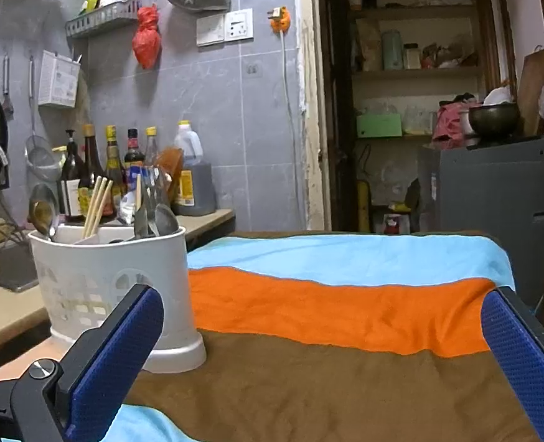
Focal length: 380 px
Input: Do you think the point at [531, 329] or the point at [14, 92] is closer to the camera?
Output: The point at [531, 329]
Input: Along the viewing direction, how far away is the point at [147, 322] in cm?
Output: 10.3 centimetres
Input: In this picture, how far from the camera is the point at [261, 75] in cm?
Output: 96.1 centimetres
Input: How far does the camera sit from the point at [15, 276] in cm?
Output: 56.2 centimetres
